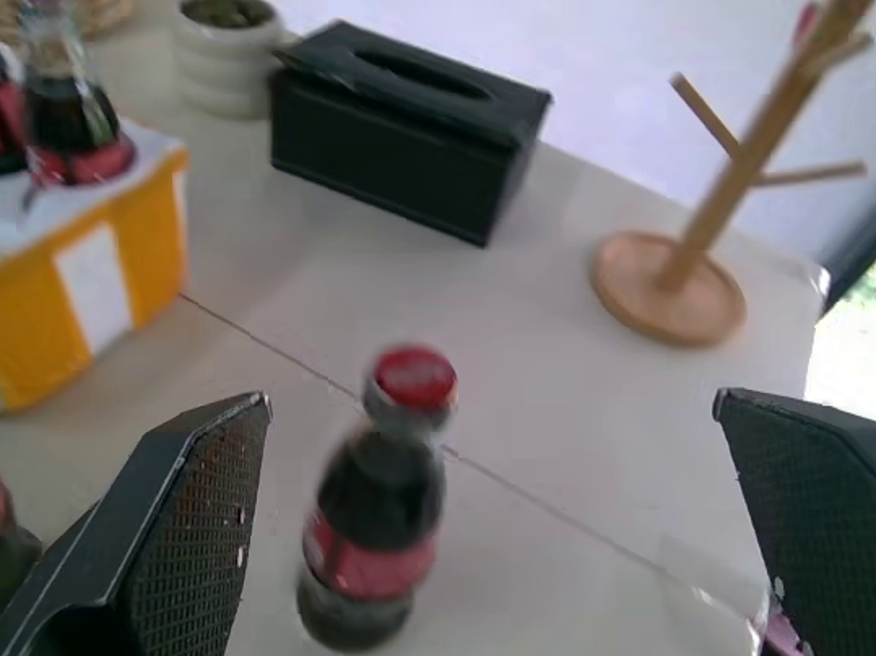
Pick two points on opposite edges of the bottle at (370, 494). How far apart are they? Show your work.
Physical span: about 4.4 cm
Opposite edges: (324, 478), (439, 518)
Span in pixels = sqrt((439 - 324)^2 + (518 - 478)^2) = 122 px
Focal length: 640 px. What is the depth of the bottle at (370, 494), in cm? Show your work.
Distance = focal length * physical span / span in pixels = 640 * 4.4 / 122 = 23.1 cm
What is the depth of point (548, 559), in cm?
36.8
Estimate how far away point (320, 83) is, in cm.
48.9
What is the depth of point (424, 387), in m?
0.188
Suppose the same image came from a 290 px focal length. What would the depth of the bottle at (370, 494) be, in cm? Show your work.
Distance = focal length * physical span / span in pixels = 290 * 4.4 / 122 = 10.5 cm
